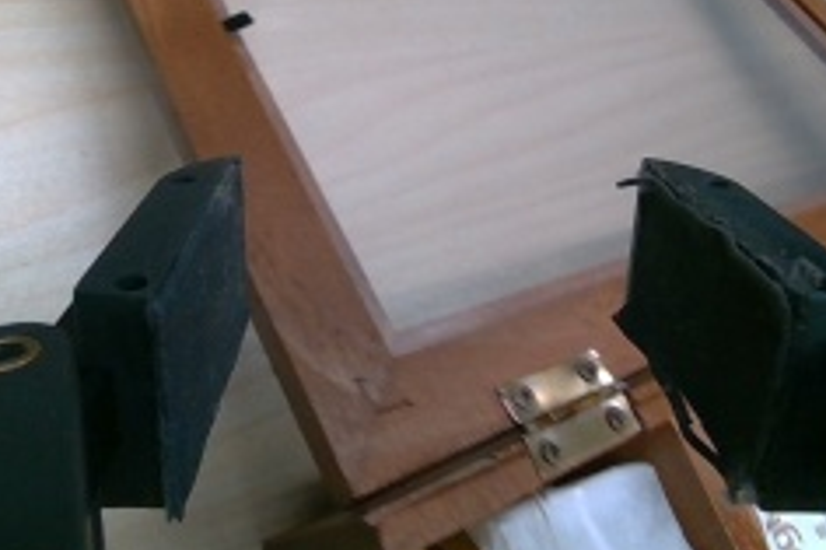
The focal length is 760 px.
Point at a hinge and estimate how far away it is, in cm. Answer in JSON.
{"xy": [565, 401], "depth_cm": 13.0}
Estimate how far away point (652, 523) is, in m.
0.132
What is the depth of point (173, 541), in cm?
14.0
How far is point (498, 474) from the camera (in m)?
0.118
